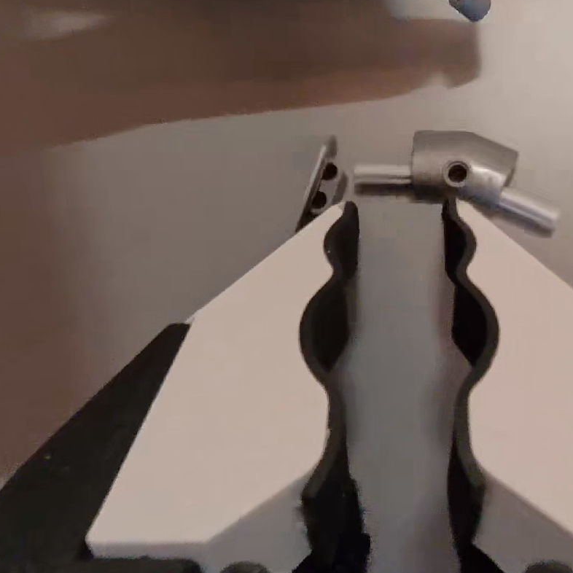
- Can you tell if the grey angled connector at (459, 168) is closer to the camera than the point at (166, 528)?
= No
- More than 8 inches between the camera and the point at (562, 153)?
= No
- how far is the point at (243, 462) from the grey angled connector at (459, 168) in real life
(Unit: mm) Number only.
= 103
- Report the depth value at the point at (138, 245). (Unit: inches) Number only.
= 7.0
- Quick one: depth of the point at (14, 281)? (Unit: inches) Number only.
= 7.5
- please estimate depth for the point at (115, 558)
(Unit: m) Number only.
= 0.068
